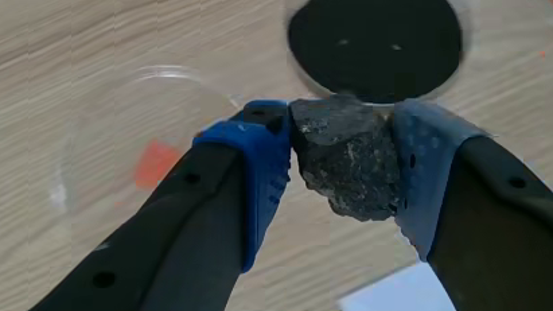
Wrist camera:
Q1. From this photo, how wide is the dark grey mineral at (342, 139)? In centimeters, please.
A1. 2.6 centimeters.

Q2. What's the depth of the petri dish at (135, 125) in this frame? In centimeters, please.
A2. 24.2 centimeters.

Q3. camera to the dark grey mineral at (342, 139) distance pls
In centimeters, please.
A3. 14.1 centimeters.

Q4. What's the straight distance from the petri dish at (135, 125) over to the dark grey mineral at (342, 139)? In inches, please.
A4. 5.2 inches.

